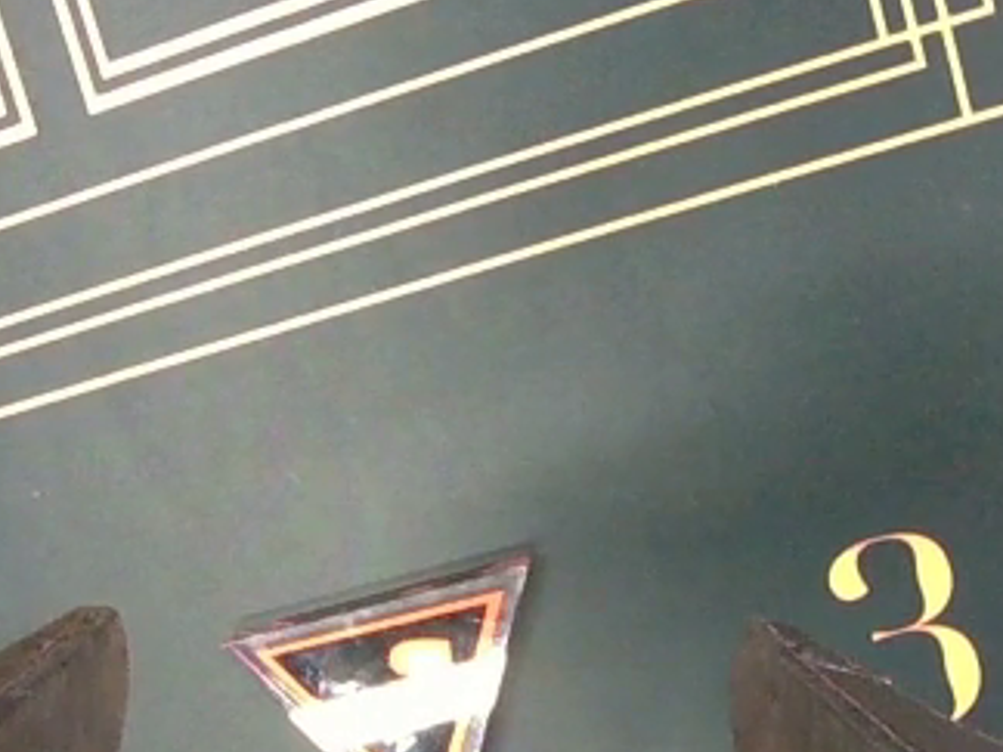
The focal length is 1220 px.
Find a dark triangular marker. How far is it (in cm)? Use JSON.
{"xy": [385, 676], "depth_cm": 26.9}
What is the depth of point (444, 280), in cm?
25.7
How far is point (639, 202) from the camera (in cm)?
24.9
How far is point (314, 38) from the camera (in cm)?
25.3
